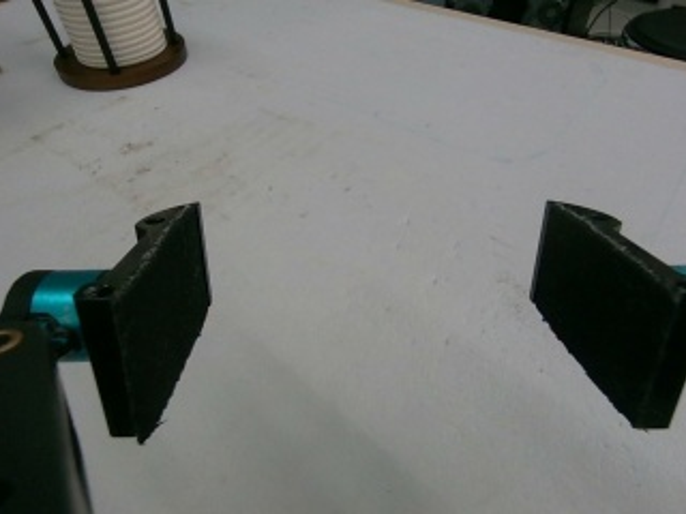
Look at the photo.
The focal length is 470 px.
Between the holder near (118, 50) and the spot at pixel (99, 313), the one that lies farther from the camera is the holder near (118, 50).
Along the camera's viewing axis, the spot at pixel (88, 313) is 7 centimetres out.
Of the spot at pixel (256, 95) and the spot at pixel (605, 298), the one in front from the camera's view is the spot at pixel (605, 298).
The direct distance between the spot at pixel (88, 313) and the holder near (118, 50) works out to 36 centimetres.
